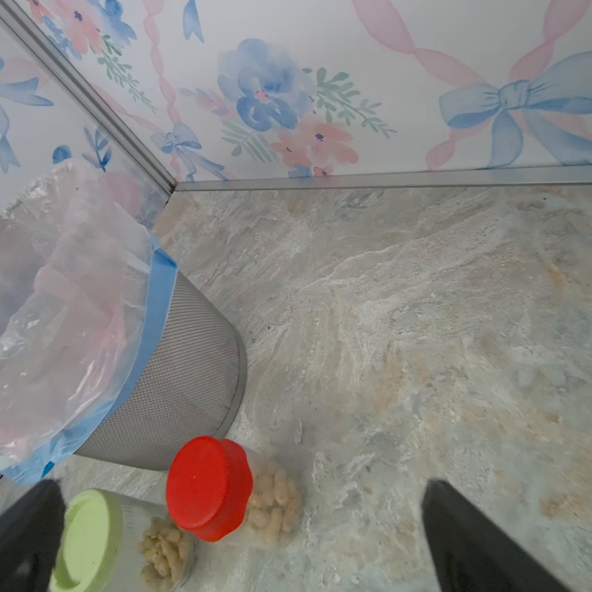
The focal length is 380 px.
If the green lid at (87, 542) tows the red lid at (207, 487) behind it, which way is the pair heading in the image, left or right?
Left.

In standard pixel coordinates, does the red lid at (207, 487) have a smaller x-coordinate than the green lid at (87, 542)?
No.

